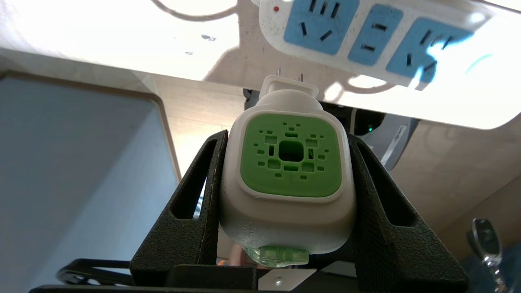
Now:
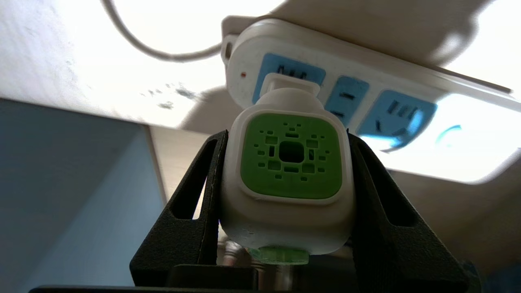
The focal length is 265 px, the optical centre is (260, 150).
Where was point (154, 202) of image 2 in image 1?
[168, 179]
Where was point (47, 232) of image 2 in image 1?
[70, 205]
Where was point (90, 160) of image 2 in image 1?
[106, 137]
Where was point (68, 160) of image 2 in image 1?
[85, 137]
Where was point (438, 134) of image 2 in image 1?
[467, 68]
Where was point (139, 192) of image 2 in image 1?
[154, 169]
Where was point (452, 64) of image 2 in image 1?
out of view
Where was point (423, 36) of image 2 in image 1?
out of view
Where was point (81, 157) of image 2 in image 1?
[97, 134]
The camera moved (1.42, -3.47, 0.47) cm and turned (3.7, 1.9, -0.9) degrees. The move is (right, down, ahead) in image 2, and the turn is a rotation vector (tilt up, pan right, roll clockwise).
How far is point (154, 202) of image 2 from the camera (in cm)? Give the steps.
Same point in image 1: (168, 179)
Lens distortion: small
With the camera's turn undone = (168, 179) rotated by (-3.7, -1.9, 0.9) degrees = (157, 195)
Disparity in y = 195 − 202 = -7 px, too small to triangulate
Depth ≈ 141.5 cm
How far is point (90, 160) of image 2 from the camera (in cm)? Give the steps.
Same point in image 1: (106, 137)
Lens distortion: small
With the camera's turn undone = (106, 137) rotated by (-3.7, -1.9, 0.9) degrees = (94, 152)
Disparity in y = 152 − 160 = -8 px, too small to triangulate
Depth ≈ 103.9 cm
